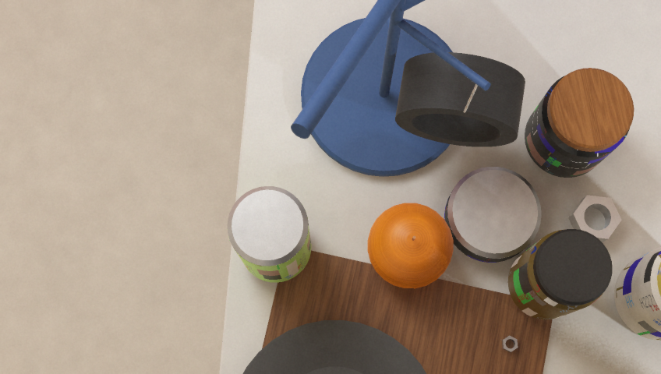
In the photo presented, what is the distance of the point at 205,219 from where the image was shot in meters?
1.596

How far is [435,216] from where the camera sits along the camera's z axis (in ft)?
2.870

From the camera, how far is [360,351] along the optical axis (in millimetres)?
896

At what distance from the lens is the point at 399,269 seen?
2.828 feet

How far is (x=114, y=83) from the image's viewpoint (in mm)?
1644

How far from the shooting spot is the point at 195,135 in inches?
63.96

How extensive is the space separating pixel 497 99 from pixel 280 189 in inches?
7.49

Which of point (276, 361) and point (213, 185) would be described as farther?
point (213, 185)

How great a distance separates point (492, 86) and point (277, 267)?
0.228 m

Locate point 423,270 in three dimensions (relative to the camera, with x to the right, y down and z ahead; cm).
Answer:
(8.0, 7.2, 86.2)

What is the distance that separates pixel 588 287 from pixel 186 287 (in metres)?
0.892

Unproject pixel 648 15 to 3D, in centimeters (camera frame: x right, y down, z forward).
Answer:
(31.2, -16.8, 97.8)

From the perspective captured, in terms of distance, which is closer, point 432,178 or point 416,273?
point 416,273

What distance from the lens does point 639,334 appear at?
0.905 m

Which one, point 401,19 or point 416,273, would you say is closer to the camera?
point 401,19

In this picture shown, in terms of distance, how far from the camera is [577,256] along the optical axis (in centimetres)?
80.1

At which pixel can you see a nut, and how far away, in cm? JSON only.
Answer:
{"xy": [603, 208], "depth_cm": 92.4}

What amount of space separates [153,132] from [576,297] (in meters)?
0.977
